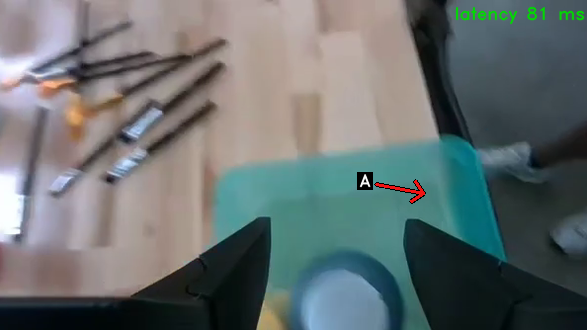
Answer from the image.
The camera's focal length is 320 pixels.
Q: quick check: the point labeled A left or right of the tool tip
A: right
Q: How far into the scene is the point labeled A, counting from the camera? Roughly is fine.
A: 283 millimetres
